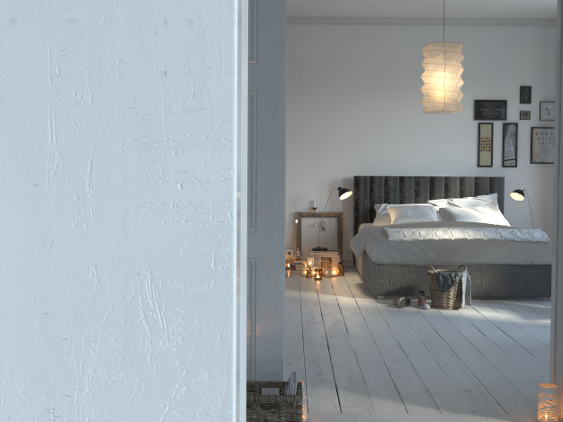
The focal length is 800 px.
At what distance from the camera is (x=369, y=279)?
290 inches

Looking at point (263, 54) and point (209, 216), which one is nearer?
point (209, 216)

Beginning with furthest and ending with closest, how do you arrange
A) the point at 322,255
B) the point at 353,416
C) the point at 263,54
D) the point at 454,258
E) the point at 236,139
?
the point at 322,255 > the point at 454,258 > the point at 353,416 > the point at 263,54 > the point at 236,139

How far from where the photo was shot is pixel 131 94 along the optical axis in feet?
1.27

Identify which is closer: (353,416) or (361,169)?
(353,416)

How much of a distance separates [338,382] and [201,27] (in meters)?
4.07

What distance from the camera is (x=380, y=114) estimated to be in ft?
29.6

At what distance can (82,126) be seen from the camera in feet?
1.27

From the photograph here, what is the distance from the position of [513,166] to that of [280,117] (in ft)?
20.4

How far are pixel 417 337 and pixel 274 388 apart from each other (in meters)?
2.20

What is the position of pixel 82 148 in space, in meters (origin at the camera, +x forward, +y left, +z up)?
(0.39, 0.10, 0.03)

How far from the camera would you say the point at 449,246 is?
688cm

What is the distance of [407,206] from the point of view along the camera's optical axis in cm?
836

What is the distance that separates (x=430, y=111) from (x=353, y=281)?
2451mm

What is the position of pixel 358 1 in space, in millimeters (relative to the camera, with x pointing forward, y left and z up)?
(7994, -776, 2114)

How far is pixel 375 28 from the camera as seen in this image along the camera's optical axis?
8.96m

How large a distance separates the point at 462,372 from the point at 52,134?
4416 mm

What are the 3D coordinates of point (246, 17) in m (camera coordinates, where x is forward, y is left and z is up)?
(0.66, 0.03, 0.16)

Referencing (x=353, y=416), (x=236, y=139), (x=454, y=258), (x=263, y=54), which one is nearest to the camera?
(x=236, y=139)

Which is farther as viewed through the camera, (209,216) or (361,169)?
(361,169)

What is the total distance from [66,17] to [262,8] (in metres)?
3.07

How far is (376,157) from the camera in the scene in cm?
905

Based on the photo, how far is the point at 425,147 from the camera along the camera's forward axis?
9034mm
